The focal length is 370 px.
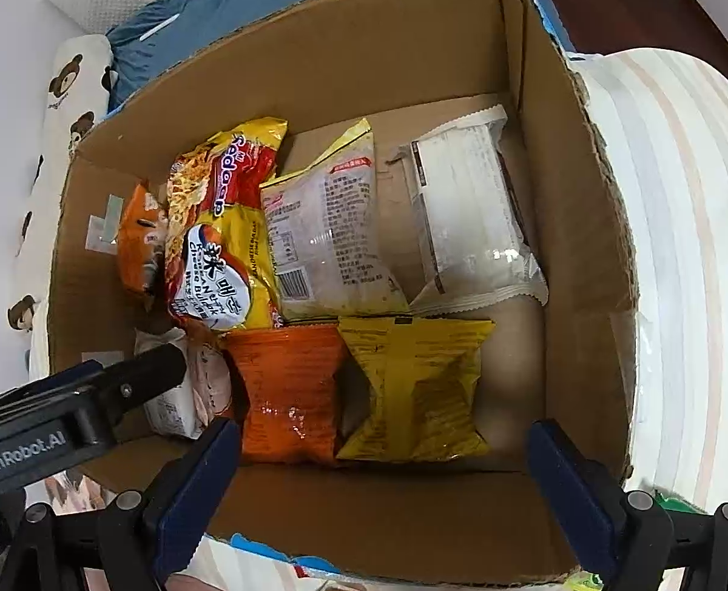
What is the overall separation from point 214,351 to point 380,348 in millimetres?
114

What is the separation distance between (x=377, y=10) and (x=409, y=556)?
0.23m

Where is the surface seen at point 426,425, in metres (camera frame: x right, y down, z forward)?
(0.030, 0.064, 0.175)

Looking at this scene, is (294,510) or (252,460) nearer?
(294,510)

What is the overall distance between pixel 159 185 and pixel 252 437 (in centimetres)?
24.0

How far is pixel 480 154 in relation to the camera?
0.18 m

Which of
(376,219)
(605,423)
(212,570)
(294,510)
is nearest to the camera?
(605,423)

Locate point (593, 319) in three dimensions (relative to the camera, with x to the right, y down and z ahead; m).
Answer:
(0.081, 0.007, 0.115)

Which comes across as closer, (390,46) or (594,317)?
(594,317)

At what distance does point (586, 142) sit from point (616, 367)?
0.237ft

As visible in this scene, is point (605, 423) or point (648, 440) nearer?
point (605, 423)

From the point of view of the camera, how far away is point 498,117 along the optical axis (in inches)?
7.45

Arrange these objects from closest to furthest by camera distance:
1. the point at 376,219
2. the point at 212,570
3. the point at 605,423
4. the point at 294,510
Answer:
the point at 605,423 < the point at 294,510 < the point at 376,219 < the point at 212,570

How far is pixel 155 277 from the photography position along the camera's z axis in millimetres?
252

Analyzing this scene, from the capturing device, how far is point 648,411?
157 millimetres

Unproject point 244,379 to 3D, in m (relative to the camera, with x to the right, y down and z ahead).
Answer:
(-0.072, 0.050, 0.214)

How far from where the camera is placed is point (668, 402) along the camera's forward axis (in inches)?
5.99

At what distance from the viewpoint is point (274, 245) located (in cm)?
20.9

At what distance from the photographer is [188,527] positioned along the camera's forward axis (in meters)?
0.07

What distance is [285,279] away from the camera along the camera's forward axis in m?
0.21

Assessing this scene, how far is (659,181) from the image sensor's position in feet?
0.54

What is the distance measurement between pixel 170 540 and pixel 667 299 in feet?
0.79
